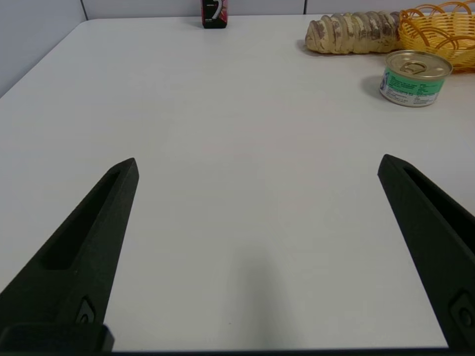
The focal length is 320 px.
Q1. How wide must the gripper open to fit around the small tin can at <415, 77>?
A) 23.1 centimetres B) 11.6 centimetres C) 2.9 centimetres D) 5.8 centimetres
A1. D

Q2. What is the true 3D distance from the sliced bread loaf at <352, 33> to the small tin can at <415, 77>?
A) 14.4 centimetres B) 21.2 centimetres
A2. A

